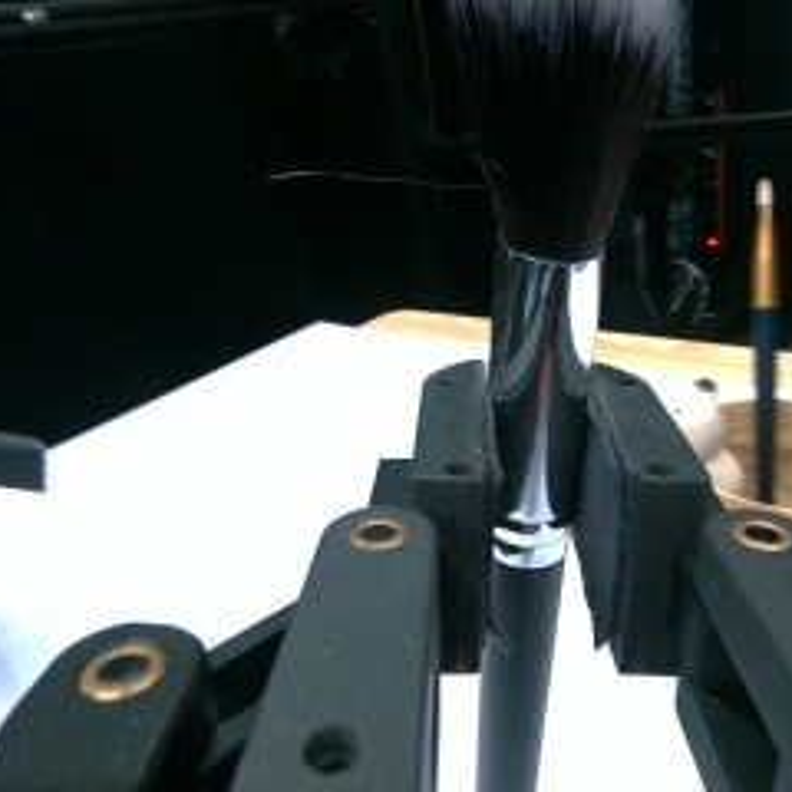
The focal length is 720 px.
Estimate how far from the lens the makeup brush at pixel column 562, row 57 is. Use a full sentence. From the lens, the makeup brush at pixel column 562, row 57 is about 68 mm away.
Teleop here, how wide is the shiny metal ferrule so I can set the jaws? Use a full sentence. In reality, the shiny metal ferrule is 12 mm wide.
